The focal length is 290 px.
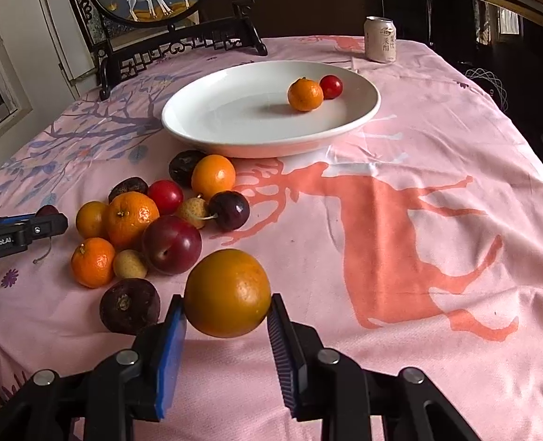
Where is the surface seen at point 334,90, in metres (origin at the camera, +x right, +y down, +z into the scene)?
(0.082, -0.160, 0.328)

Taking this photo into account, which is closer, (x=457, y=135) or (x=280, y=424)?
(x=280, y=424)

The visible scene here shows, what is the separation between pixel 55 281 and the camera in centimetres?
18.7

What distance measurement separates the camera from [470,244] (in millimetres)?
176

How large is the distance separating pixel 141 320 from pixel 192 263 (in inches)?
2.00

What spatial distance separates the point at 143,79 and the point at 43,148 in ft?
0.88

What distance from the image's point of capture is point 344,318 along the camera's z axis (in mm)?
156

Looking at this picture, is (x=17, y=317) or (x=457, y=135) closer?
(x=17, y=317)

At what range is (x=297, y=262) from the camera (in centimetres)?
18.8

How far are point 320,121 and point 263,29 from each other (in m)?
1.10

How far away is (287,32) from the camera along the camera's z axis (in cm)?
109.1

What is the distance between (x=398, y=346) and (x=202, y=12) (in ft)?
4.89

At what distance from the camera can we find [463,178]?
0.23m

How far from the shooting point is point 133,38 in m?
1.18

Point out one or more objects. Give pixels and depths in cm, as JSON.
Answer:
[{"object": "drink can", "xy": [381, 38], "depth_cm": 44.1}, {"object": "round orange fruit", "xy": [227, 292], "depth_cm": 10.3}, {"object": "white plate", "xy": [233, 110], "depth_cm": 34.4}, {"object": "small mandarin", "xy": [305, 94], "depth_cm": 29.6}, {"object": "cherry tomato", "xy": [332, 87], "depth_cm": 32.6}]

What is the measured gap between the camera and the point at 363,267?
0.18 metres

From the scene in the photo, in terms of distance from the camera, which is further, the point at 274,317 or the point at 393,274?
the point at 393,274

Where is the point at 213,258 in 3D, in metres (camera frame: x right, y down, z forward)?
(-0.023, 0.015, 0.112)
